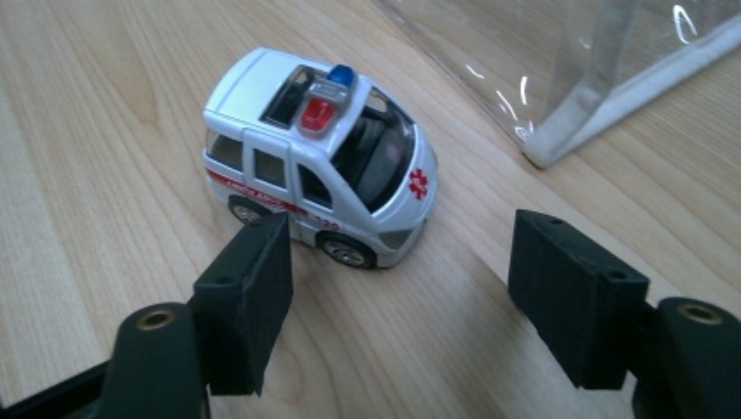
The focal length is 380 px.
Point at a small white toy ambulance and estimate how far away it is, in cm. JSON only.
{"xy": [317, 152], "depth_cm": 8.8}
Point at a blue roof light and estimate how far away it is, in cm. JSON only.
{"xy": [341, 74], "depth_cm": 9.7}
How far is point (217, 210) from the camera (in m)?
0.119
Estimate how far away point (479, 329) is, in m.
0.103
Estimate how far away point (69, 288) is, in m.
0.105
